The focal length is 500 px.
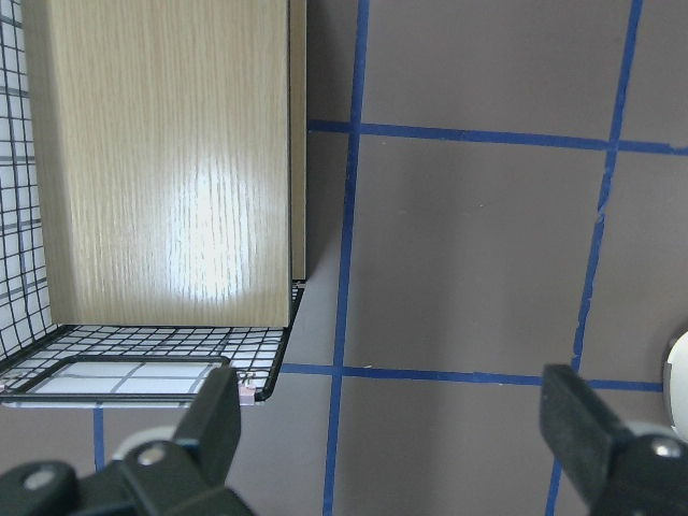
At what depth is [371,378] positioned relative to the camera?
49.7 centimetres

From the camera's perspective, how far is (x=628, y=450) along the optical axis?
101 mm

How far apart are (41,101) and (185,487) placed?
1.271 feet

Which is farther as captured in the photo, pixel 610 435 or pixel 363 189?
pixel 363 189

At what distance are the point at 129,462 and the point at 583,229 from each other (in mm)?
473

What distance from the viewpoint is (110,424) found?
49.9 cm

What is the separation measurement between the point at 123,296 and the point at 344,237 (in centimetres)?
19.9

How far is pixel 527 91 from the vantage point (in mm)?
463

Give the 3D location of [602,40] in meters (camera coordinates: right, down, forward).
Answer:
(0.234, -0.200, 0.457)

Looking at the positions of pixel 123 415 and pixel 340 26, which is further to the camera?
pixel 123 415

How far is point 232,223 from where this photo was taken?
39.6 centimetres

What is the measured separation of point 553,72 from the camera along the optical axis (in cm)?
46.1

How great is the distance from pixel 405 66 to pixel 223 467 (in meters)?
0.415

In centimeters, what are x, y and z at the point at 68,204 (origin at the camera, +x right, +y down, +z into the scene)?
(-21.7, -4.0, 38.4)

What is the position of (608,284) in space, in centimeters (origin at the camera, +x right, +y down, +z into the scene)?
(25.5, 2.7, 48.7)

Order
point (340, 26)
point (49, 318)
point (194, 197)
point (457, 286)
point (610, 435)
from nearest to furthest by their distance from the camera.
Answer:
point (610, 435), point (194, 197), point (49, 318), point (340, 26), point (457, 286)

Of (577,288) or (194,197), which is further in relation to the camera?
(577,288)

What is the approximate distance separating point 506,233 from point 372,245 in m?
0.130

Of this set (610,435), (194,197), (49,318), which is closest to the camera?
(610,435)

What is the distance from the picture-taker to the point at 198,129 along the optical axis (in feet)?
1.247

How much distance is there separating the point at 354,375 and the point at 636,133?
1.170ft

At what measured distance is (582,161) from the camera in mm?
471

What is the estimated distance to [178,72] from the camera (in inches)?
14.68
